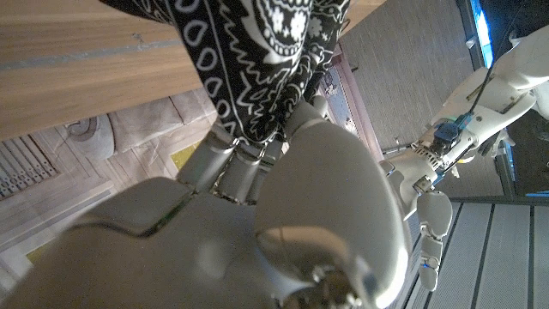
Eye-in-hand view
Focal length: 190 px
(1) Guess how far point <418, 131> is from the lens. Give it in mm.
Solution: 1671 millimeters
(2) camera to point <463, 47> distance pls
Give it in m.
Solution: 1.316 meters
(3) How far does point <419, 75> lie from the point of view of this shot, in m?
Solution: 1.516 meters
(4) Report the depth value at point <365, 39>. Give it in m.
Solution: 1.637 meters
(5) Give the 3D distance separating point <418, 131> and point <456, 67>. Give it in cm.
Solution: 49.0 centimeters
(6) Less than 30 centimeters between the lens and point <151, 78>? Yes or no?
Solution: no
